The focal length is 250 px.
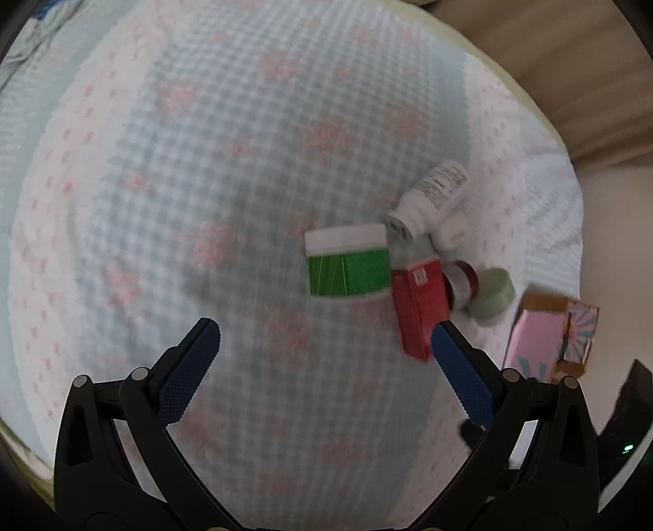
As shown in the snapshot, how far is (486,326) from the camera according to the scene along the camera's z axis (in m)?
0.26

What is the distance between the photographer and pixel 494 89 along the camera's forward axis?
0.33m

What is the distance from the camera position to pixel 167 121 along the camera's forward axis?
0.18 m

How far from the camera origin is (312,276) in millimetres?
190

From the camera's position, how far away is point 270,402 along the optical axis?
0.20m

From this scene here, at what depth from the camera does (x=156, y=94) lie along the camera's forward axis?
0.17 meters

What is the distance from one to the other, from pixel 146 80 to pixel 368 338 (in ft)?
1.19

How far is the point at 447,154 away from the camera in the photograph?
274 millimetres

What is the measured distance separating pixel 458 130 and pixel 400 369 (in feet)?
1.04

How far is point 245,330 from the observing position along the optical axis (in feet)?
0.64

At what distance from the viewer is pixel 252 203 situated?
20.4cm

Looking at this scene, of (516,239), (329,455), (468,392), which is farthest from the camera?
(516,239)

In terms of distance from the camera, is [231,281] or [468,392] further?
[231,281]

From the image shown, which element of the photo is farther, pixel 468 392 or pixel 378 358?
pixel 378 358

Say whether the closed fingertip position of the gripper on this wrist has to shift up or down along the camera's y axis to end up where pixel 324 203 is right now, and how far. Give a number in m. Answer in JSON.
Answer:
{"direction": "up", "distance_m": 0.079}

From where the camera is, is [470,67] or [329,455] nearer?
[329,455]

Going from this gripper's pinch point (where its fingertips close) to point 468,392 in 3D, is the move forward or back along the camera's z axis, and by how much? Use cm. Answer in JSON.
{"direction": "back", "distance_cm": 6.2}

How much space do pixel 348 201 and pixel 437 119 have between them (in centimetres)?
18.5

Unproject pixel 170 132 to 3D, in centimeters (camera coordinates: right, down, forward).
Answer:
(-14.6, -11.3, 18.2)

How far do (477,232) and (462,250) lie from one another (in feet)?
0.13

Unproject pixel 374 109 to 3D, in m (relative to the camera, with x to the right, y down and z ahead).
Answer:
(0.054, -0.161, 0.246)

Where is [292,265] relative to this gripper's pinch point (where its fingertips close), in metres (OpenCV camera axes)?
(-0.029, -0.024, 0.081)

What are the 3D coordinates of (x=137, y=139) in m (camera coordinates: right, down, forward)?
(-0.180, -0.108, 0.171)

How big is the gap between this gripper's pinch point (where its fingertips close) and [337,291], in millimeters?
49

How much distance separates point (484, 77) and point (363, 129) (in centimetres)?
35.0

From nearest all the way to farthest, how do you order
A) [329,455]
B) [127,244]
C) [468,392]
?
[468,392], [127,244], [329,455]

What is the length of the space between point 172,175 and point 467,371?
0.24 meters
